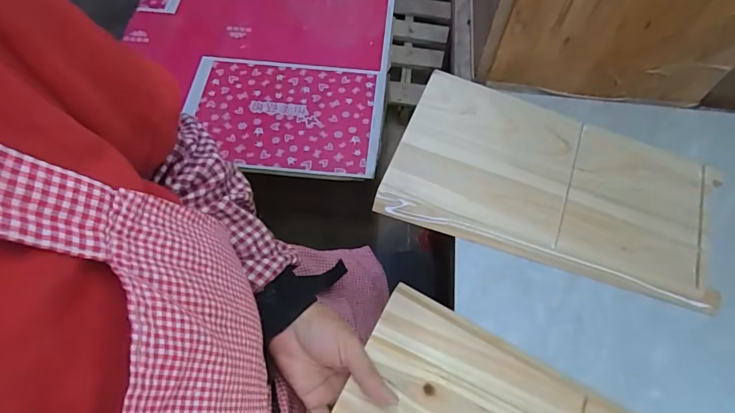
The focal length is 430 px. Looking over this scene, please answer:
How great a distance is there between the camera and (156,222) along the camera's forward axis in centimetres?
21.2

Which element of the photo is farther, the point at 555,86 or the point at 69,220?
the point at 555,86

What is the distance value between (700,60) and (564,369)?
412 mm

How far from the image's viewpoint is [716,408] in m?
0.40

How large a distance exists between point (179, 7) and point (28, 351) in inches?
44.76

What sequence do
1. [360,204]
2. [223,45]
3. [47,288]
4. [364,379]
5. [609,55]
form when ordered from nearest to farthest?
[47,288] → [364,379] → [609,55] → [223,45] → [360,204]

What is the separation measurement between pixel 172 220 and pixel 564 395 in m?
0.37

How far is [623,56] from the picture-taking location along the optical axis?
20.98 inches

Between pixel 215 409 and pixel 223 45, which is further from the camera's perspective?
pixel 223 45

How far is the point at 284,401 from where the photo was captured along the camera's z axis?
0.38 m

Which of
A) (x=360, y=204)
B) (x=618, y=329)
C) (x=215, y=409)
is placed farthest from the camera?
(x=360, y=204)

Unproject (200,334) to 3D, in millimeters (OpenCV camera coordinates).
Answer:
(-80, 61, 203)

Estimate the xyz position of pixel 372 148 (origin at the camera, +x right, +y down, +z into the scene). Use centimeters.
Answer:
(1.0, -11.5, 87.1)

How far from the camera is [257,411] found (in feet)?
0.80

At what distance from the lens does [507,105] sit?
557mm

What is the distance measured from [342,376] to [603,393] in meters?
0.25

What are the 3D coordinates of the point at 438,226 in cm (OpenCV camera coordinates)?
(8.1, 2.3, 48.0)

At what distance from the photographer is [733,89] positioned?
0.59 meters

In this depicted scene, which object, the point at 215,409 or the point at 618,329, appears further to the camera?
the point at 618,329

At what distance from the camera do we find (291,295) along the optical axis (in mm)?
413

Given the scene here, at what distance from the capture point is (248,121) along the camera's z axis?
91.0 centimetres

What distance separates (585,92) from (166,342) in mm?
596

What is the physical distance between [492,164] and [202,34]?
83.8 centimetres
